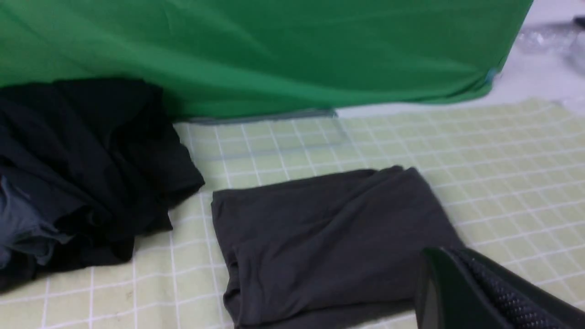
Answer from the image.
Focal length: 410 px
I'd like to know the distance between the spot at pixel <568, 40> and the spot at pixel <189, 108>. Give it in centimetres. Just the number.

113.0

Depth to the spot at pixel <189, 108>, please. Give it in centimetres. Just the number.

72.2

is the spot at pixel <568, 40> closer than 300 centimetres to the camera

Yep

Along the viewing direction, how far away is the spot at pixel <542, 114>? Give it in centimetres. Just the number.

91.1

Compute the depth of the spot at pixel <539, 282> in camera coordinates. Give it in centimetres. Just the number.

58.7

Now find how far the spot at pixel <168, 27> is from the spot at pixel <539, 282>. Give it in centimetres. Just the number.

64.3

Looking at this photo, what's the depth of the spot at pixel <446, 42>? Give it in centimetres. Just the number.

78.9

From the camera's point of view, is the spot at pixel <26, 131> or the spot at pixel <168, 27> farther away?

spot at pixel <168, 27>

